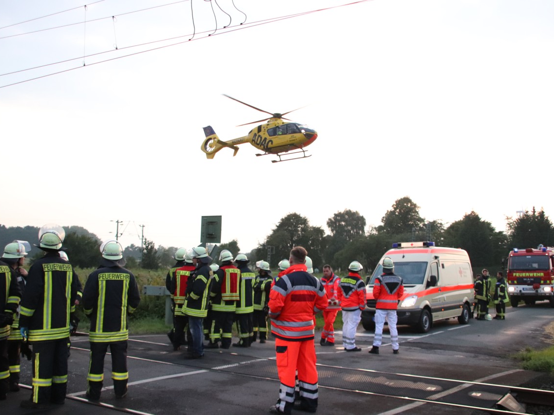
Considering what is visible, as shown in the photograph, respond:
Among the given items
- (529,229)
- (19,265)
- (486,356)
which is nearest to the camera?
(19,265)

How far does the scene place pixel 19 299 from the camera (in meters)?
6.60

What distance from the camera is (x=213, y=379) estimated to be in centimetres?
788

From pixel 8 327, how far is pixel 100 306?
1.23 metres

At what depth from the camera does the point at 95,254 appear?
49358mm

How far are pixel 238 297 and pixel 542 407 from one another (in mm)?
5965

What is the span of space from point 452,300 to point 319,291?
38.5 ft

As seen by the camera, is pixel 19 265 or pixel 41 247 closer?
pixel 41 247

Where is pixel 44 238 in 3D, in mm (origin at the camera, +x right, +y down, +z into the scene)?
(-2873, 385, 6462)

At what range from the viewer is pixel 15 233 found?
7349 cm

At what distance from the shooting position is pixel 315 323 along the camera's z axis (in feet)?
55.0

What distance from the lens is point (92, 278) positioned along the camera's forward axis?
6.66 m

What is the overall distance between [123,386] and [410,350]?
7140 millimetres

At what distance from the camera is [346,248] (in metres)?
74.2

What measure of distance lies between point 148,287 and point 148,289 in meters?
0.06

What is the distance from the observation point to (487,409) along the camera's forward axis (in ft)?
20.4

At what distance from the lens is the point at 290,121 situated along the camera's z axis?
70.8 ft

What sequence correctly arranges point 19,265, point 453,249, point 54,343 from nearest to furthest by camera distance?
1. point 54,343
2. point 19,265
3. point 453,249

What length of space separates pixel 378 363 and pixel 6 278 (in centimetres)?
646

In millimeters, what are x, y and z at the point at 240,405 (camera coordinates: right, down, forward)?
(-450, 2447, 6438)

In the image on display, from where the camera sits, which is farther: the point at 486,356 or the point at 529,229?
the point at 529,229

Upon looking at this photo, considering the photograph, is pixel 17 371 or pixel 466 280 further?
pixel 466 280

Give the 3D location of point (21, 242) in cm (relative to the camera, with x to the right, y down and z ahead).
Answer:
(-373, 51, 765)
